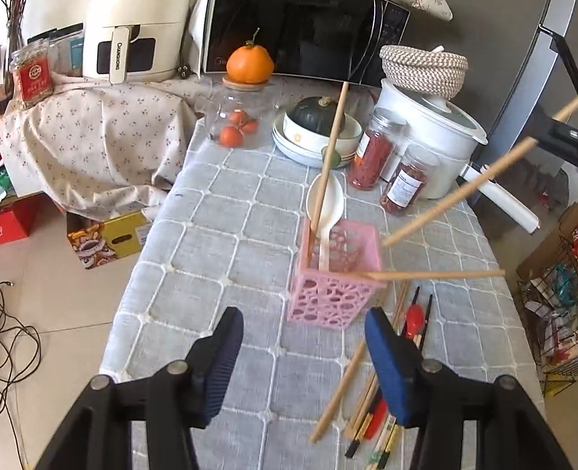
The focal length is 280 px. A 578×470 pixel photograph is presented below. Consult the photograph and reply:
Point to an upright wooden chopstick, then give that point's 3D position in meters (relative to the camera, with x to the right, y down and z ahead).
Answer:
(327, 156), at (0.033, -0.069, 0.231)

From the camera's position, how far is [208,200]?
15.38 inches

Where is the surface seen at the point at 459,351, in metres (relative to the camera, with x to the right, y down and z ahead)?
(0.227, 0.154, 0.291)

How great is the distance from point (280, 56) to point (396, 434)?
0.66 metres

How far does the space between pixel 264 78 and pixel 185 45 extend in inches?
10.18

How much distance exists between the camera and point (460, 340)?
303mm

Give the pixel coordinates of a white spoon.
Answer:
[326, 212]

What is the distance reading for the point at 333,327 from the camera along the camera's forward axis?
0.955 feet

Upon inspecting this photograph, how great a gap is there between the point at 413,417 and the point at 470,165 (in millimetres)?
544

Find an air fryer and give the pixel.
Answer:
[137, 22]

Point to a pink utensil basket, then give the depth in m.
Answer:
(335,277), 0.220 m

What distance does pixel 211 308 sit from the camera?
28.2 centimetres

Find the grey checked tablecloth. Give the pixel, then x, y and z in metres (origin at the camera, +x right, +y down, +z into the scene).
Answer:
[235,214], at (-0.075, -0.029, 0.381)

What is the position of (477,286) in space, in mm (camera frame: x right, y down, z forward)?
(316, 85, 378)

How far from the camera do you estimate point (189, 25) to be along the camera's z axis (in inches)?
17.63

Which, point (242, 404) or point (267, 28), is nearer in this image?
point (242, 404)

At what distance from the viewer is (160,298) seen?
0.906 ft

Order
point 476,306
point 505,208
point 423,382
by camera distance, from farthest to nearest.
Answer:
point 505,208, point 476,306, point 423,382

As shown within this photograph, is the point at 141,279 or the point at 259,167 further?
the point at 259,167

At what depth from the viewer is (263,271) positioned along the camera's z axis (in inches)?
12.98

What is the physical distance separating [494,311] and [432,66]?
0.43 metres

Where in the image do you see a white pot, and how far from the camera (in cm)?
[432,133], 39.7 cm

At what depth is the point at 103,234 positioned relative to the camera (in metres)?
0.55
